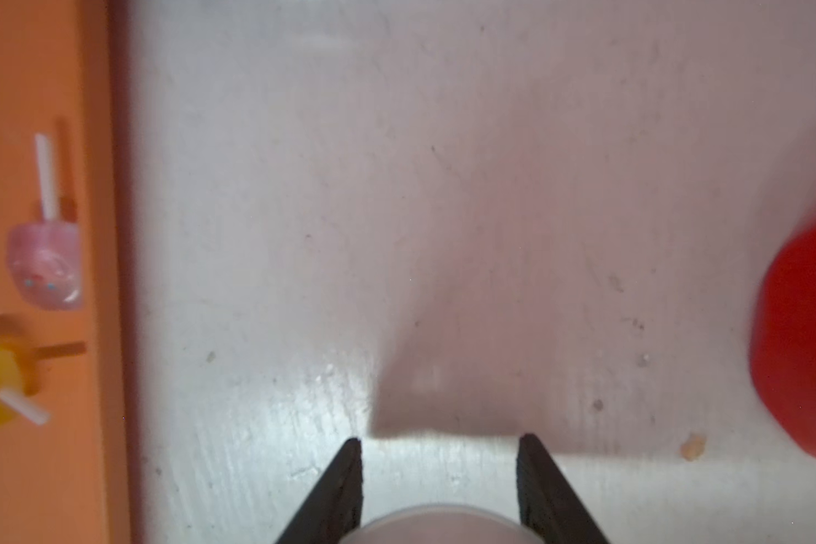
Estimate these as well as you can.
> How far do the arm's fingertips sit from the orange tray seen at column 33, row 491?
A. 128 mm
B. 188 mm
A. 128 mm
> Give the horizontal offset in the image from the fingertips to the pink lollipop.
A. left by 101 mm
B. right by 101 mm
A. left by 101 mm
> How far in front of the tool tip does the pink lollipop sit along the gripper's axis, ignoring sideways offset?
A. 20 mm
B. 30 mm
A. 20 mm
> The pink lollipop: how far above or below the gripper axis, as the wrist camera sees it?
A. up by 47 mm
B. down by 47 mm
A. up by 47 mm
